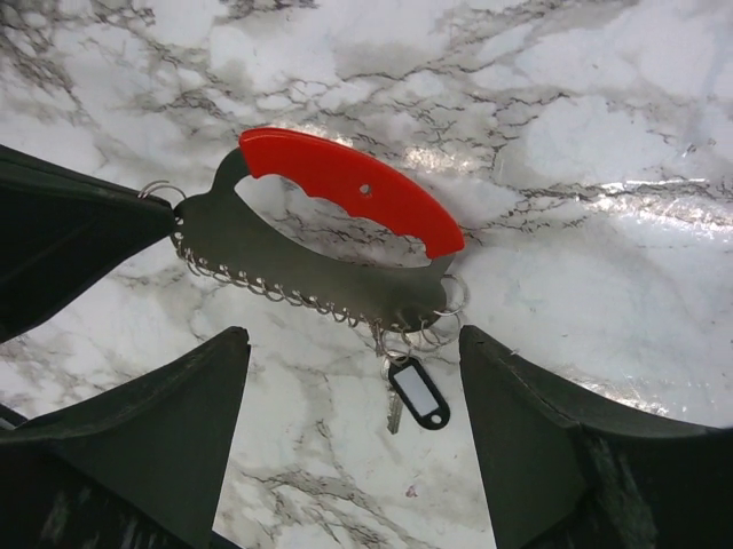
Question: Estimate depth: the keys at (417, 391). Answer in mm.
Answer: 270

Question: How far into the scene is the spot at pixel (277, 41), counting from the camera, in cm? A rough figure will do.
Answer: 27

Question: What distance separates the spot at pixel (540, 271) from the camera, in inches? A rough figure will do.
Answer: 9

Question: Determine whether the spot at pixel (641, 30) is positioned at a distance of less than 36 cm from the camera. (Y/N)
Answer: Y

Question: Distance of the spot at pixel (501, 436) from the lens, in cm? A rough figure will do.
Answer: 10

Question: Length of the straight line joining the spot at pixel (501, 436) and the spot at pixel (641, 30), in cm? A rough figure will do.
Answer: 21

